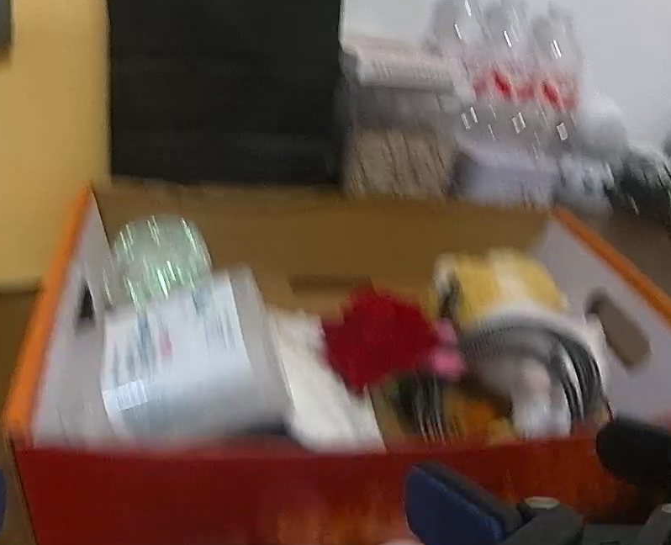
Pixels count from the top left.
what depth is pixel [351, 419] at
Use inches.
~10.8in.

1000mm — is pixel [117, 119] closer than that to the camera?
Yes.

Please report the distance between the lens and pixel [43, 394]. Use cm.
~19.8cm.

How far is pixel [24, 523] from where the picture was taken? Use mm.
~216mm.

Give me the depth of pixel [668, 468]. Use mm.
~150mm.

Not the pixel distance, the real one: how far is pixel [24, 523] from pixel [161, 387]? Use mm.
~87mm.

